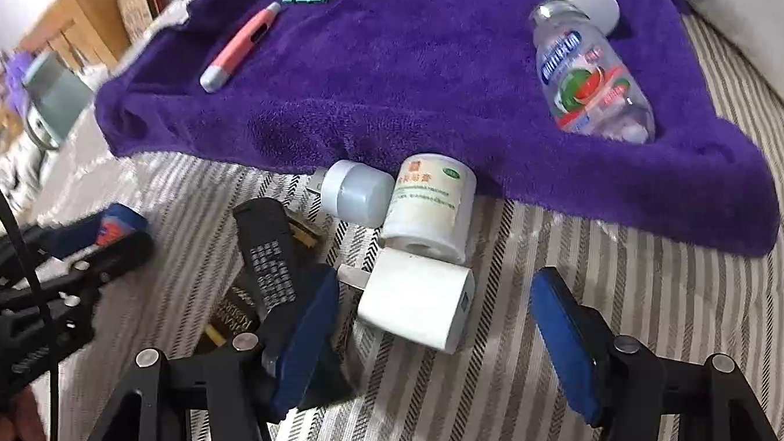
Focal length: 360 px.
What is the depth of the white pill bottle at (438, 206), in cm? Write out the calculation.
Physical size ≈ 2.7 cm
Endpoints: (391, 195), (472, 215)
Apparent size = √((472 - 391)² + (215 - 195)²) = 83 px
Distance from the camera = focal length · physical size / apparent size = 360 · 2.7 / 83 = 11.7 cm
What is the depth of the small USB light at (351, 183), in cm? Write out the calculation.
Physical size ≈ 2.2 cm
Endpoints: (341, 218), (358, 162)
Apparent size = √((358 - 341)² + (218 - 162)²) = 59 px
Distance from the camera = focal length · physical size / apparent size = 360 · 2.2 / 59 = 13.4 cm
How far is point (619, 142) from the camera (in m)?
0.102
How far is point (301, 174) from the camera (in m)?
0.155
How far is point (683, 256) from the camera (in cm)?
11.5
